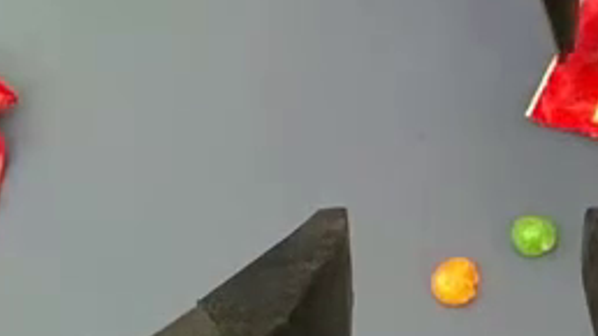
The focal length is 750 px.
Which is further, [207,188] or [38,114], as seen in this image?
[38,114]

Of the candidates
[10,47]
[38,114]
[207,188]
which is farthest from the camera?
[10,47]

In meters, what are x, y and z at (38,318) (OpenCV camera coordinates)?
(-0.095, 0.056, 0.298)

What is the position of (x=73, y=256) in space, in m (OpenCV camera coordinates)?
(-0.086, 0.034, 0.308)

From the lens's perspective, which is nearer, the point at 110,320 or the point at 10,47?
the point at 110,320

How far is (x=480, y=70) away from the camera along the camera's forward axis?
29.9cm

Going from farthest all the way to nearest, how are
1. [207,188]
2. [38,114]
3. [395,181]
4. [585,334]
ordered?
[38,114] → [207,188] → [395,181] → [585,334]

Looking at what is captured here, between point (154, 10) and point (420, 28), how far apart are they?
5.37 inches

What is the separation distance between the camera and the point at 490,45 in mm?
305

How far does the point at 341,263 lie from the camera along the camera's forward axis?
0.307ft

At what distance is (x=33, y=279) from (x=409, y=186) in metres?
0.15

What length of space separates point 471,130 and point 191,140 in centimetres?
11.7

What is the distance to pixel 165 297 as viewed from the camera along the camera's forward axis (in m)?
0.29

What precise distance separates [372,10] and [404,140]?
74 millimetres

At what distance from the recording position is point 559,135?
0.890ft

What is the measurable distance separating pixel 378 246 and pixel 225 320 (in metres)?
0.20

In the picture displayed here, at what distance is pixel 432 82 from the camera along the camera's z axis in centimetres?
30.3

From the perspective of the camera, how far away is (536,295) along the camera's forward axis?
9.55 inches

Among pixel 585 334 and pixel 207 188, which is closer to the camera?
pixel 585 334

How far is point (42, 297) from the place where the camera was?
0.30 m

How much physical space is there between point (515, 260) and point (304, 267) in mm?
182

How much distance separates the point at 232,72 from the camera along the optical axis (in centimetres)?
33.8

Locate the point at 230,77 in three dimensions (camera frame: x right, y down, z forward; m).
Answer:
(-0.029, -0.040, 0.337)
